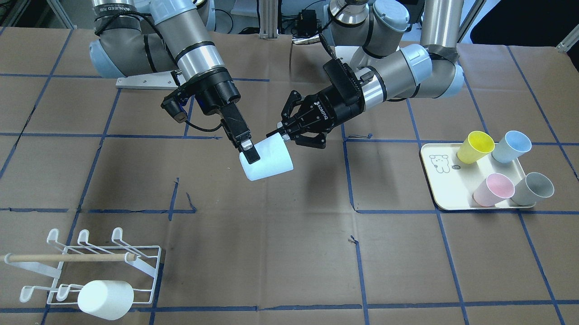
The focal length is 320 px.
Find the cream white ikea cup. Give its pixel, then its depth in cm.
(107, 299), 58.9 cm
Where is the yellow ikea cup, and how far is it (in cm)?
(477, 144), 94.4 cm
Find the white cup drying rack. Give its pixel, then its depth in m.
(81, 262), 0.767 m
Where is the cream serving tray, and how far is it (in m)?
(454, 182), 0.923 m
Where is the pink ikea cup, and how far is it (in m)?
(496, 188), 0.877 m
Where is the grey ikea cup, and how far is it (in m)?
(534, 187), 0.880 m
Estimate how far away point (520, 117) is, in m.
1.06
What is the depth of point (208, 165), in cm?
91.2
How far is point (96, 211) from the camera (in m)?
0.83
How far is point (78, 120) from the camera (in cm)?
97.2
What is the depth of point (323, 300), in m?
0.75
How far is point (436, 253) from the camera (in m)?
0.82
